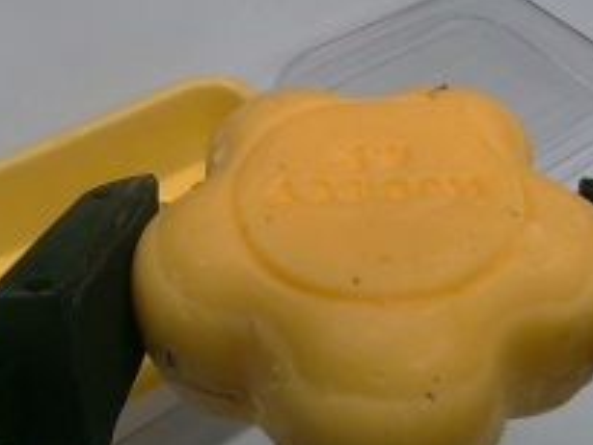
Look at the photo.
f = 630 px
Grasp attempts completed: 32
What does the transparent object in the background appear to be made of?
It appears to be made of clear plastic.

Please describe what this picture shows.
A yellow-orange, flower-shaped object resembling a bar of soap is seen close up between dark gripper fingers, with a yellow container and a clear plastic container behind it on a pale surface.

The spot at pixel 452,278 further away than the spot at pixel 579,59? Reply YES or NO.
NO

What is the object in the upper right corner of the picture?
A clear container or lid

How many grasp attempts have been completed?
A total of 32 grasp attempts have been completed.

